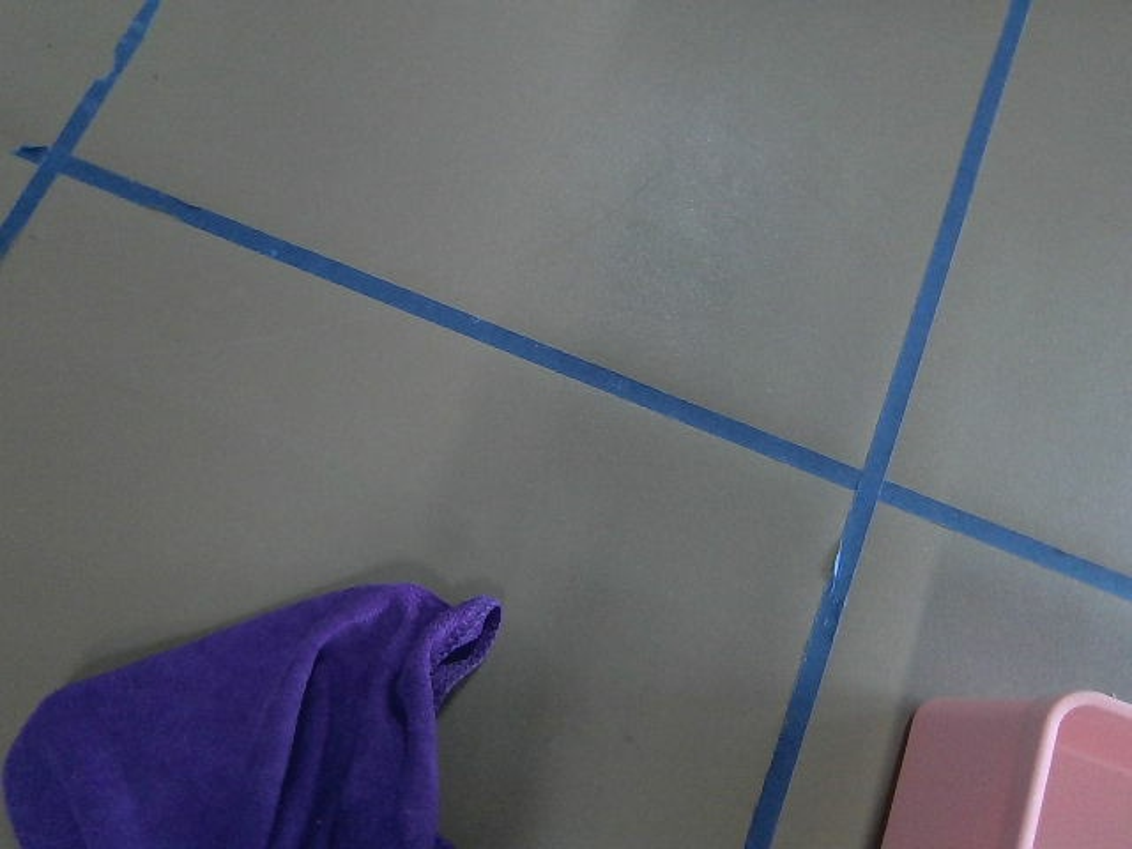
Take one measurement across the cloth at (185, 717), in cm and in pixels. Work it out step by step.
Real size: about 15.4 cm
Endpoints: (32, 717), (435, 717)
Size in the image = 435 - 32 = 403 px
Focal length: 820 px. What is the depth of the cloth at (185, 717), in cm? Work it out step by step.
Distance = focal length * real size / size in the image = 820 * 15.4 / 403 = 31.3 cm
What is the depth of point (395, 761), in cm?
29.8
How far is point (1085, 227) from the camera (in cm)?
39.9
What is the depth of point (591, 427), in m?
0.36
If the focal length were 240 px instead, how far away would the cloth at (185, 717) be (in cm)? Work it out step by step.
Distance = focal length * real size / size in the image = 240 * 15.4 / 403 = 9.2 cm
